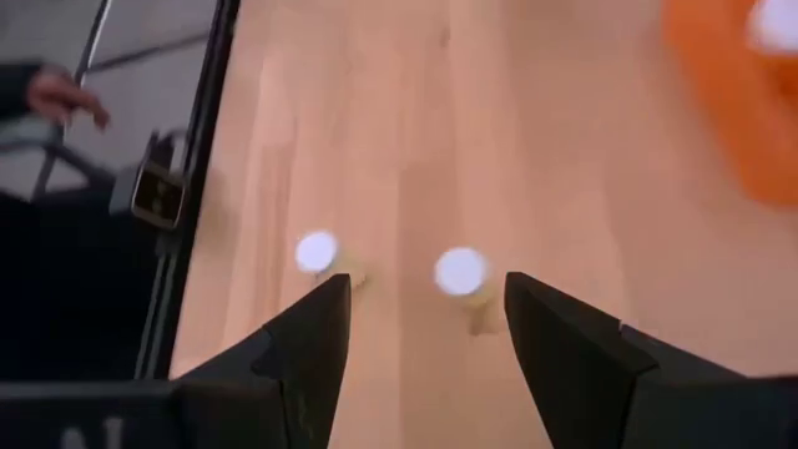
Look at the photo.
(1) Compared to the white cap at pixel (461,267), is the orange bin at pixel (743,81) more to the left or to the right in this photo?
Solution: Right.
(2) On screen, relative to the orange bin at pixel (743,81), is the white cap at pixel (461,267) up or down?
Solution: Down.
